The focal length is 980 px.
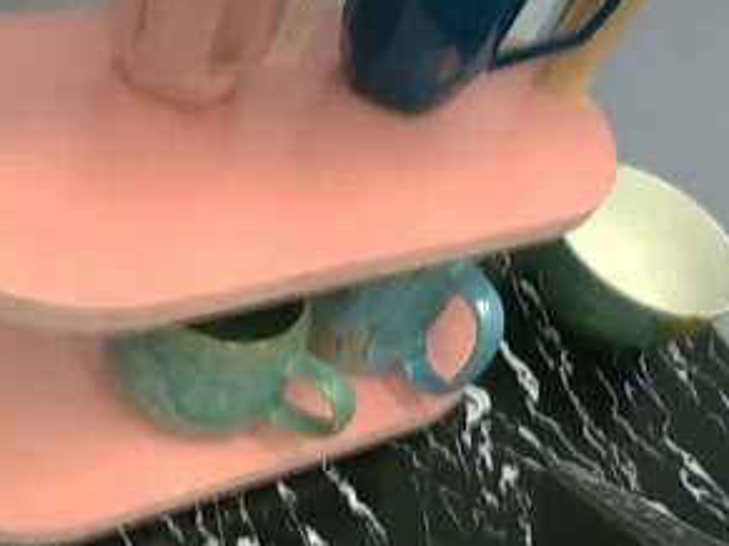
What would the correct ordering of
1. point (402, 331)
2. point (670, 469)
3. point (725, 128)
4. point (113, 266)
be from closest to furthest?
point (113, 266), point (402, 331), point (670, 469), point (725, 128)

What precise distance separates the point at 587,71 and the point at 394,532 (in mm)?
279

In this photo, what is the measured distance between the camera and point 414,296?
54.6cm

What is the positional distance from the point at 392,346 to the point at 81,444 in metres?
0.189

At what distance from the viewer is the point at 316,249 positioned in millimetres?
411

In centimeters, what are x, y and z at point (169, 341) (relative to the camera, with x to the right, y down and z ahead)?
(-9.4, 3.3, 46.3)

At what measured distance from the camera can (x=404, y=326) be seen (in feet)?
1.855

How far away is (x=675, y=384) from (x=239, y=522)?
374 millimetres

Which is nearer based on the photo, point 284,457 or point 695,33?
point 284,457

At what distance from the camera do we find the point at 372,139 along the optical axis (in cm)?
48.0

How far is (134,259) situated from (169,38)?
0.323ft

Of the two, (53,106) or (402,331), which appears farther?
(402,331)

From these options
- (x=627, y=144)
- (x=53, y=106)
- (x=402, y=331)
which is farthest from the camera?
(x=627, y=144)

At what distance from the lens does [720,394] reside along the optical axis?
2.499 ft

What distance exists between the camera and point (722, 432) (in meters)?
0.733

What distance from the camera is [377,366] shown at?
59.0 cm

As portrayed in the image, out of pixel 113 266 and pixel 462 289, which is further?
pixel 462 289

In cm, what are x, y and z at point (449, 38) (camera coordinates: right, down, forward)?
(3.7, -10.5, 46.0)

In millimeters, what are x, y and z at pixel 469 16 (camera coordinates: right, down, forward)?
(45, -113, 452)

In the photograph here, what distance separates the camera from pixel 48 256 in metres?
0.355

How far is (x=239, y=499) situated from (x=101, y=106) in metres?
0.237

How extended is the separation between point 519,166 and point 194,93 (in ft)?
0.562

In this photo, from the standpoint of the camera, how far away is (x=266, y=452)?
534mm
